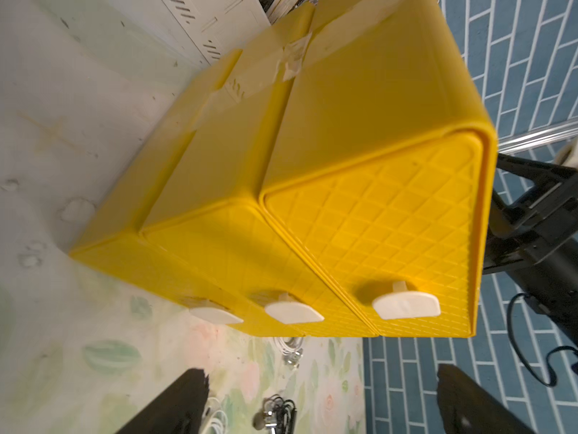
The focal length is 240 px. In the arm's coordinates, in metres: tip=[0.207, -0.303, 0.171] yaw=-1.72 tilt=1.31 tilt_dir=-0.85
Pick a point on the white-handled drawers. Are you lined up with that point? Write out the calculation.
White-handled drawers: at (356, 233)
Spot straight below the gripper: (81, 356)
Offset right in the picture: about -0.012 m, ignoring height (the point only appears right of the landing spot because of the viewpoint)
Offset up in the picture: about 0.047 m
Picture right, in the arm's axes = (cos(yaw), sin(yaw)) = (cos(-1.72), sin(-1.72)) = (-0.149, -0.989)
Picture up, in the arm's axes = (-sin(yaw), cos(yaw)) = (0.989, -0.149)
Move = offset right * picture right + offset up * picture up = -0.012 * (-0.149, -0.989) + 0.047 * (0.989, -0.149) = (0.048, 0.005) m
Target = tip + move = (0.207, -0.303) + (0.048, 0.005) = (0.255, -0.298) m
Distance to move = sqrt(0.048^2 + 0.005^2) = 0.048 m
Lined up (within 0.02 m)? 0.048 >= 0.02, so no
